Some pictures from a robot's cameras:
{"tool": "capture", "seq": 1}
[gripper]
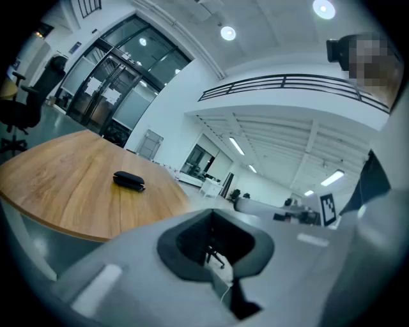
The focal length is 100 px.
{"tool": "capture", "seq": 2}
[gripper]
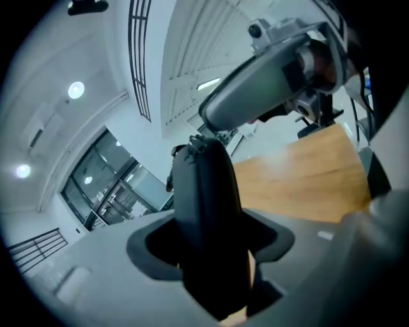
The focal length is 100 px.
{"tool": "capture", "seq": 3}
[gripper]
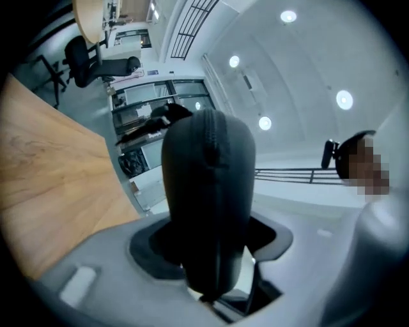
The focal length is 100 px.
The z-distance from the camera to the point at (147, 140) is 2.9 m.
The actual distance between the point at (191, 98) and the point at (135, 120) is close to 2.5 m.
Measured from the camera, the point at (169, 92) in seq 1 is 2.7 m away.
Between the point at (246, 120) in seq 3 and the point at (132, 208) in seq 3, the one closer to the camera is the point at (132, 208) in seq 3.
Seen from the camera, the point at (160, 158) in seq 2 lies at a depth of 2.9 m.
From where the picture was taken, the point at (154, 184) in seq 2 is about 2.9 m away.
